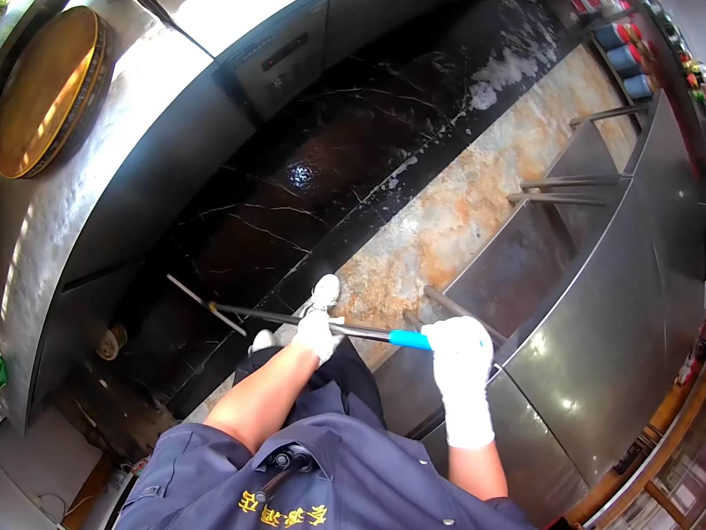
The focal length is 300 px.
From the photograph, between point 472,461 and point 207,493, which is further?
point 472,461

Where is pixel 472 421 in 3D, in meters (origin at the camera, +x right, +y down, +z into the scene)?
(0.177, 0.226, 0.371)

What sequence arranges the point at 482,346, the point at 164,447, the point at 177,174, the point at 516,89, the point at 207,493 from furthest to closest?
the point at 516,89 > the point at 177,174 > the point at 482,346 > the point at 164,447 > the point at 207,493

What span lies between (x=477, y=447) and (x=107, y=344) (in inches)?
62.88

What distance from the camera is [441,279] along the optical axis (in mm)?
1488

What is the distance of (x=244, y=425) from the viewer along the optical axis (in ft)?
1.086

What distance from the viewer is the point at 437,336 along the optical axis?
1.329 feet

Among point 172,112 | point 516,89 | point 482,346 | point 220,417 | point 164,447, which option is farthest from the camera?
point 516,89

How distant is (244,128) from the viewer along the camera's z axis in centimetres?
92.5

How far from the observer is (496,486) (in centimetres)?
31.6

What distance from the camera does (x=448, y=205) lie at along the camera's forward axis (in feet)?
4.538

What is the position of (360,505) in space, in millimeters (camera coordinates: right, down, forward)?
(9, 213, 203)

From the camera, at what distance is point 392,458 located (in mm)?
311

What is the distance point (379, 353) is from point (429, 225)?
661mm

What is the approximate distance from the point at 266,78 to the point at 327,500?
3.054 ft

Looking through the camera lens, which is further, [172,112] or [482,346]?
[172,112]

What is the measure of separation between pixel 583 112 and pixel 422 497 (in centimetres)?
237.0

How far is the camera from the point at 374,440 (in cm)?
33.5

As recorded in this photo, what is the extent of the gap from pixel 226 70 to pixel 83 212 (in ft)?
1.470

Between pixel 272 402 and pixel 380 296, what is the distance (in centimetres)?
107.8

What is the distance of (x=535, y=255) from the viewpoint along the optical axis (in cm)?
132.3

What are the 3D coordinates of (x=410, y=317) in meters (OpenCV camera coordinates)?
(0.291, 0.260, 1.467)

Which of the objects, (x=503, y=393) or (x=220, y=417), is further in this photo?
(x=503, y=393)
